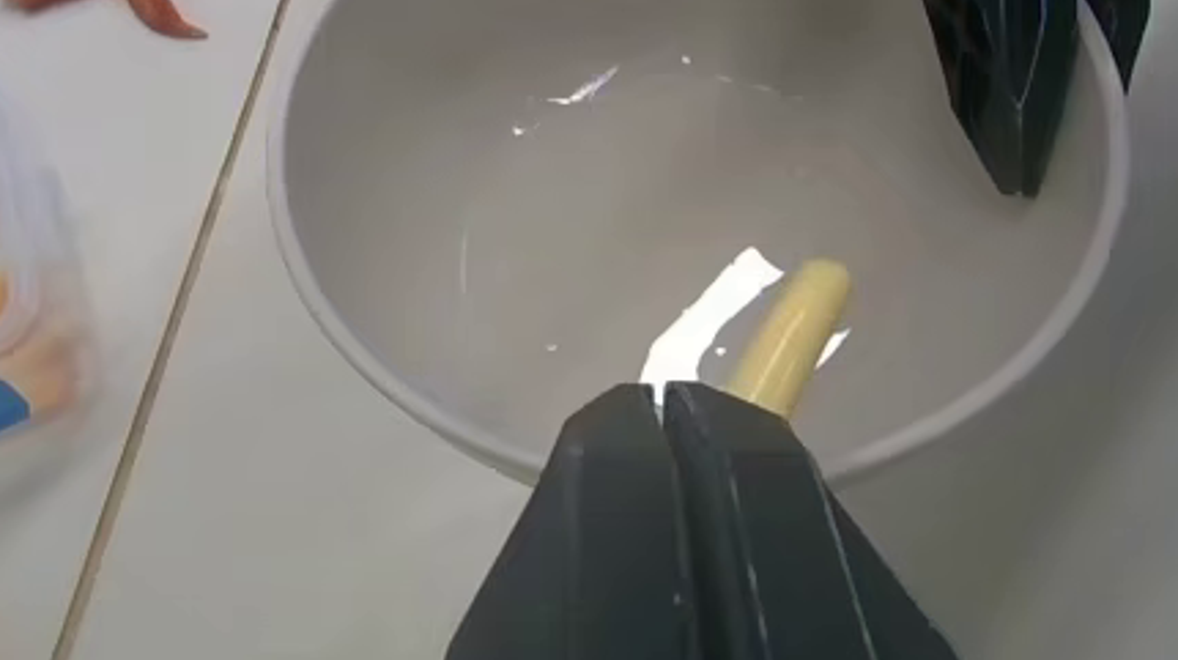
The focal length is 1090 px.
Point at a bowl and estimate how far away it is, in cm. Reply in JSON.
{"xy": [628, 83], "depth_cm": 20.7}
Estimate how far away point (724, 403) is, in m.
0.083
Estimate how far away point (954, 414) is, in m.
0.133
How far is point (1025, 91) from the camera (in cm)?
16.3
